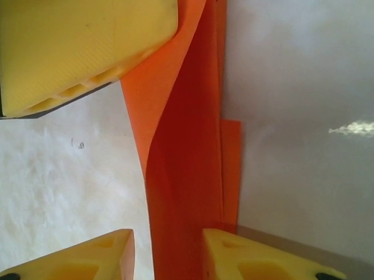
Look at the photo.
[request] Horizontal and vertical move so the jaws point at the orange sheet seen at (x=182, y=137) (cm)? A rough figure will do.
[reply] 0 cm to the right / 3 cm up
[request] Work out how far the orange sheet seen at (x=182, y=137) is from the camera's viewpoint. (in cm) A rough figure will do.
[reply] Approx. 10 cm
